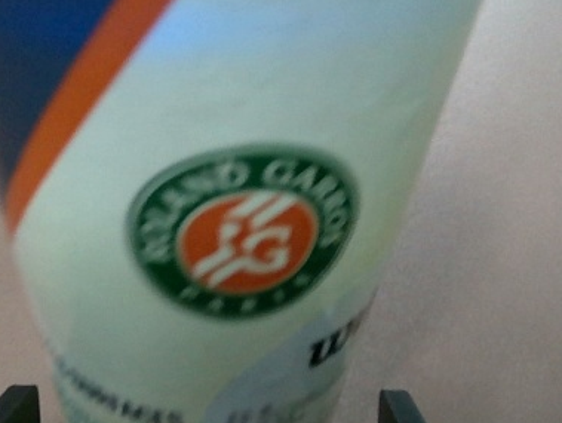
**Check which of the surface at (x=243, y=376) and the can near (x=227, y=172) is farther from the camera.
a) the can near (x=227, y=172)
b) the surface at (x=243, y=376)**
b

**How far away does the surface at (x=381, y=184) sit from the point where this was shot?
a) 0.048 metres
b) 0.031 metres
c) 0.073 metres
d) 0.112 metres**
c

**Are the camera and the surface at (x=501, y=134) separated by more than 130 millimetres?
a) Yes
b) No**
a

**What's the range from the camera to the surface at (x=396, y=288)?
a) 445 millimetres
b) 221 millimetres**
b

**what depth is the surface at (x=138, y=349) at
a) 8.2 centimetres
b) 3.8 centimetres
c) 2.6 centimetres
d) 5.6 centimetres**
a

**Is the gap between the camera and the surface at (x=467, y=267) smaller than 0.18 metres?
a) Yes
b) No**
b

